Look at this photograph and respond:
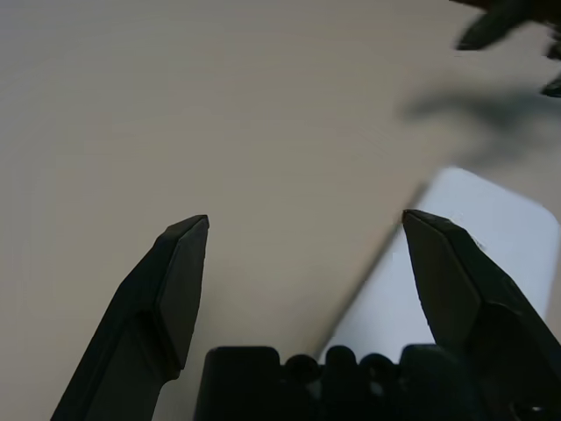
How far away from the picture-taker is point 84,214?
0.767 ft

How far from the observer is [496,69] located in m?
0.45

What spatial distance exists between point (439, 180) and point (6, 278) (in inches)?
12.00

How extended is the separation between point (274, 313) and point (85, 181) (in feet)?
0.56

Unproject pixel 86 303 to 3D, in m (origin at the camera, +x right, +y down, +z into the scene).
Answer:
(-0.110, 0.052, 0.194)

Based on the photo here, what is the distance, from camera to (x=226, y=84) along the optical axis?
0.36 meters

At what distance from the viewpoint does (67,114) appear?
302 millimetres

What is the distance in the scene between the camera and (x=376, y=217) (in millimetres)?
259

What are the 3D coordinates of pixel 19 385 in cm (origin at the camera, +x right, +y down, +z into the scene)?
(-12.6, 8.3, 16.5)

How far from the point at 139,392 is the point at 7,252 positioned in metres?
0.19

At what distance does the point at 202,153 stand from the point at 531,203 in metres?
0.26

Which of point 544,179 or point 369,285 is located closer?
point 369,285

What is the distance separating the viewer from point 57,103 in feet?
1.02

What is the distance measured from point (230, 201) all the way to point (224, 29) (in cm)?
29.9

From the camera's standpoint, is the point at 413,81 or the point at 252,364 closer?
the point at 252,364

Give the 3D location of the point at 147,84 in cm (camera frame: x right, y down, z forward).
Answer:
(-13.3, -12.8, 34.4)

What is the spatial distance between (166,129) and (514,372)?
0.959 ft

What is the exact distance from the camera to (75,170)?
259mm

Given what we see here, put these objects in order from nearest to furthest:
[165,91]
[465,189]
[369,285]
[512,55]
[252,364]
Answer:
1. [252,364]
2. [369,285]
3. [465,189]
4. [165,91]
5. [512,55]

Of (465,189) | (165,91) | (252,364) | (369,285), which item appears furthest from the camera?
(165,91)

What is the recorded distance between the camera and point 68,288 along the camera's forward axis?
0.20 m

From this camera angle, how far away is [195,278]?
0.358ft

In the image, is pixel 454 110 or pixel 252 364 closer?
pixel 252 364
